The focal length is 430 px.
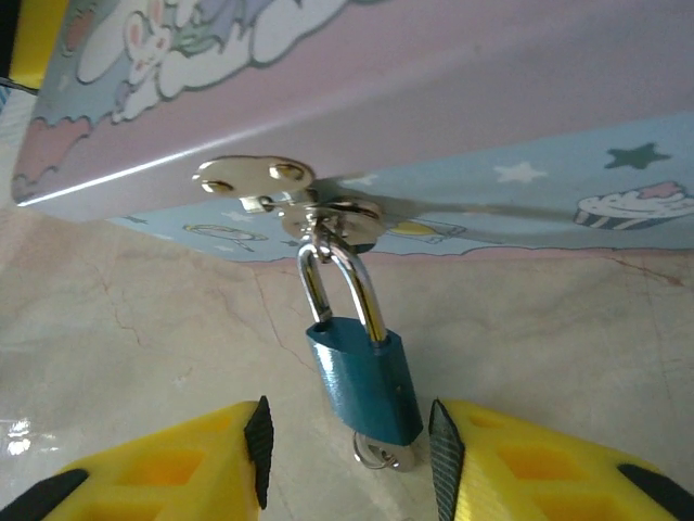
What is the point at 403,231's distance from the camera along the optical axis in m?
0.095

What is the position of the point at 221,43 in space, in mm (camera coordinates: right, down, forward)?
(-18, -33, 64)

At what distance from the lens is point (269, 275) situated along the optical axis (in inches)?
6.01

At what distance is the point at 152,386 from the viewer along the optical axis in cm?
17.7

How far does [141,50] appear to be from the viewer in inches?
3.26

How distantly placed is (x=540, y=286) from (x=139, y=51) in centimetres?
9.9

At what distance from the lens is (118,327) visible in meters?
0.206

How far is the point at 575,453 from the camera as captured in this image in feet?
0.217

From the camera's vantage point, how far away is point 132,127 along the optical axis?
0.076 m

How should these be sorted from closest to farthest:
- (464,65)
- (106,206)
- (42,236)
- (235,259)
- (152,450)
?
(464,65), (152,450), (106,206), (235,259), (42,236)

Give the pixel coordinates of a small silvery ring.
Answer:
(381,456)

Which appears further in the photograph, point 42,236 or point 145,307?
point 42,236

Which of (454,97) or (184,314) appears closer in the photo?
(454,97)

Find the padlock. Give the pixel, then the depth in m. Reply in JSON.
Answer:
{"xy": [363, 373], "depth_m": 0.089}

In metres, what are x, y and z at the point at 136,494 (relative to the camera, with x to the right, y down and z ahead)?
(-0.029, 0.032, 0.059)

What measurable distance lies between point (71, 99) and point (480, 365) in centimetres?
11.7

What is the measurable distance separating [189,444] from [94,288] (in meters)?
0.195

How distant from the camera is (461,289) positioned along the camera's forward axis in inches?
4.29

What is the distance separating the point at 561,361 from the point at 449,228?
1.51 inches
